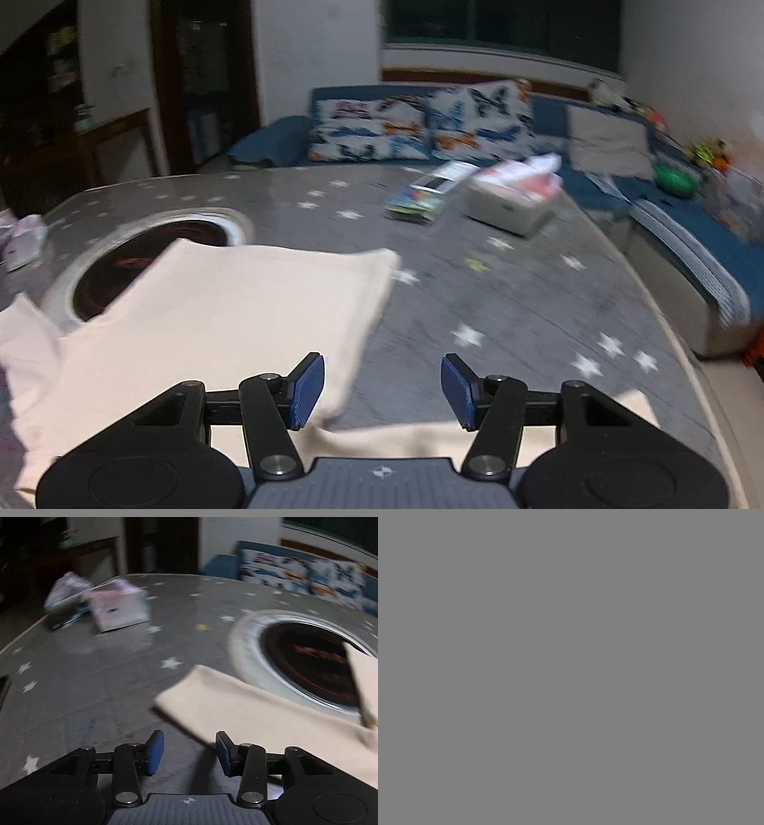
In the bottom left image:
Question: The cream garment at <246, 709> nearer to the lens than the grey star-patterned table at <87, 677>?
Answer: yep

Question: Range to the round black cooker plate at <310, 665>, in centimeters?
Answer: 27.7 cm

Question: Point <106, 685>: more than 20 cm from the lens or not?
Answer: yep

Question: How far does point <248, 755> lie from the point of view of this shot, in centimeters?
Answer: 8.9 cm

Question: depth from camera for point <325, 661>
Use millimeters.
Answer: 286 mm

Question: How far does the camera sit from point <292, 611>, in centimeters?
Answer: 42.6 cm

